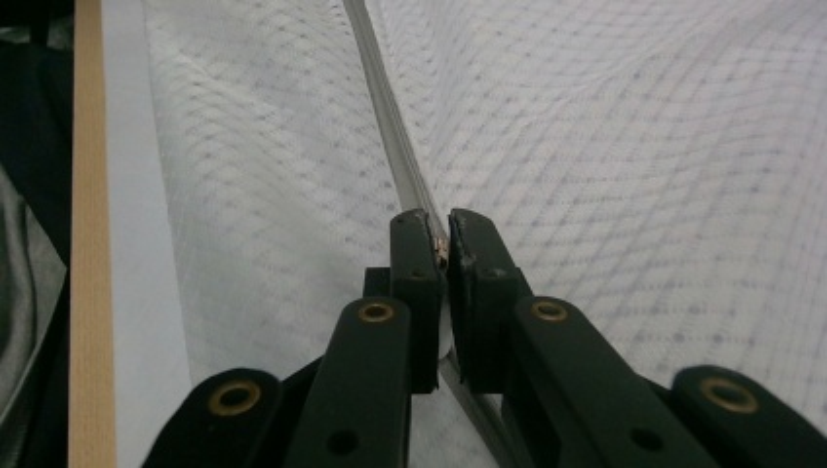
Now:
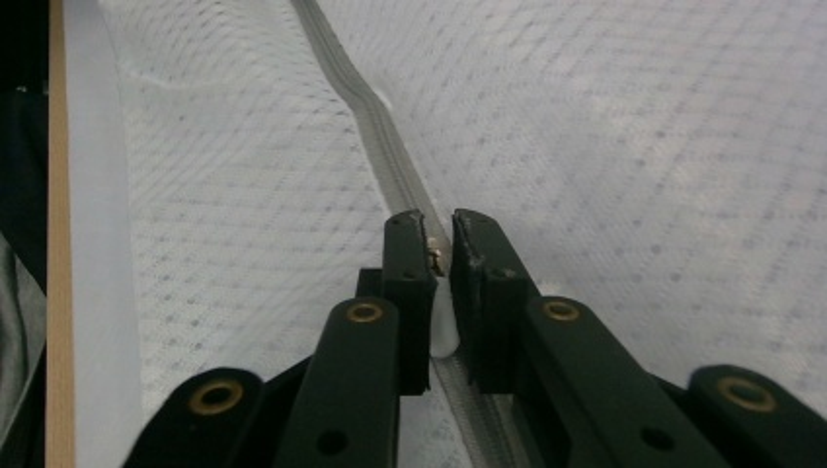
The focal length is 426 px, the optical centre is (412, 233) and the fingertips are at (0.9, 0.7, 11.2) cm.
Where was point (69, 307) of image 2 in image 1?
[103, 270]
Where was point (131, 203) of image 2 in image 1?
[169, 176]
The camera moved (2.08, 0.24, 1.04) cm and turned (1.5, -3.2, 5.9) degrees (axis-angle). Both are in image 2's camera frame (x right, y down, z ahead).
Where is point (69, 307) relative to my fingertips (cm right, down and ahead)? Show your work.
Match in image 1: (103, 270)
Lens distortion: small
With the camera's turn undone = (103, 270) rotated by (-1.5, 3.2, -5.9) degrees = (143, 309)
Parallax in x = 143 - 69 = 74 px
Pixels from centre = 143 - 412 = -269 px
Depth = (focal length · move right - pixels from centre · move ahead) / parallax = (426 · 2.08 - (-269) · 1.04) / 74 = (886.08 - (-279.76)) / 74 = 1165.84 / 74 = 15.8 cm
Right of the camera ≈ -12.9 cm
Down from the camera ≈ 2.8 cm
Offset = (right, down, depth) - fingertips = (-12.9, 2.8, 15.8) - (0.9, 0.7, 11.2) = (-13.8, 2.1, 4.6) cm
Between the fingers? no
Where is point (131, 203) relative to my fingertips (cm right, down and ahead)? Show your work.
Match in image 1: (169, 176)
Lens distortion: small
With the camera's turn undone = (169, 176) rotated by (-1.5, 3.2, -5.9) degrees = (196, 212)
Parallax in x = 196 - 131 = 65 px
Pixels from centre = 196 - 412 = -216 px
Depth = (focal length · move right - pixels from centre · move ahead) / parallax = (426 · 2.08 - (-216) · 1.04) / 65 = (886.08 - (-224.64)) / 65 = 1110.72 / 65 = 17.1 cm
Right of the camera = (x - centre x) · depth / focal length = (131 - 412) · 17.1 / 426 = -11.3 cm
Down from the camera = (y - centre y) · depth / focal length = (203 - 233) · 17.1 / 426 = -1.2 cm
Offset = (right, down, depth) - fingertips = (-11.3, -1.2, 17.1) - (0.9, 0.7, 11.2) = (-12.2, -1.9, 5.9) cm
Between the fingers? no
